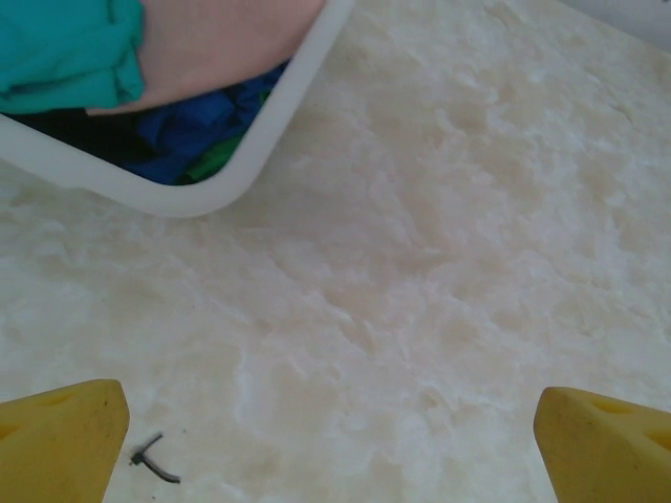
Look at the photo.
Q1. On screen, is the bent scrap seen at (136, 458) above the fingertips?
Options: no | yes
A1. no

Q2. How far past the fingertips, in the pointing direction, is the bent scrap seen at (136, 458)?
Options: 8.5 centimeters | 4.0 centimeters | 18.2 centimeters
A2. 8.5 centimeters

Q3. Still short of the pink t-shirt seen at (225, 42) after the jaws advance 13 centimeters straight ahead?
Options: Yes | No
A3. Yes

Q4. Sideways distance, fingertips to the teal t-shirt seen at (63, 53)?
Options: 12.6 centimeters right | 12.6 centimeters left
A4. 12.6 centimeters left

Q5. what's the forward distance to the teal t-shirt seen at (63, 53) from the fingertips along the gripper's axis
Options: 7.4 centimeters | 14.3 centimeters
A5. 14.3 centimeters

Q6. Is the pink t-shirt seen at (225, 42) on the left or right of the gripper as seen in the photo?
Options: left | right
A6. left

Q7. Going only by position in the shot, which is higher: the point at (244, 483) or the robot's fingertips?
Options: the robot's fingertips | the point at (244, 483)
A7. the robot's fingertips

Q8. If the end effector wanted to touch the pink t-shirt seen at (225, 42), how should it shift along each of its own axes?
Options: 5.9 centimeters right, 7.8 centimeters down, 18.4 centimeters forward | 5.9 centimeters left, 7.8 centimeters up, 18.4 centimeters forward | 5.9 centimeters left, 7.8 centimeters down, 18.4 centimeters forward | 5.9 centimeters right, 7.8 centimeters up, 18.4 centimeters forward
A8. 5.9 centimeters left, 7.8 centimeters up, 18.4 centimeters forward

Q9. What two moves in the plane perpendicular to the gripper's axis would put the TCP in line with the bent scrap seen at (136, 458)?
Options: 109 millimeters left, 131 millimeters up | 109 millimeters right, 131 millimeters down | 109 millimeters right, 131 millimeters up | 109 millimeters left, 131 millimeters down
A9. 109 millimeters left, 131 millimeters down

